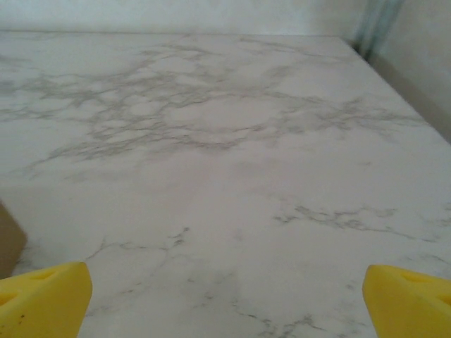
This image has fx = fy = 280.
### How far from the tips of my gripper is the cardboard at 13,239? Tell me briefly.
14.4 centimetres away.

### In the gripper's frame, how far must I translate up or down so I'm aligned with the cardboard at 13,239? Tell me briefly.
Move 3.2 centimetres down.

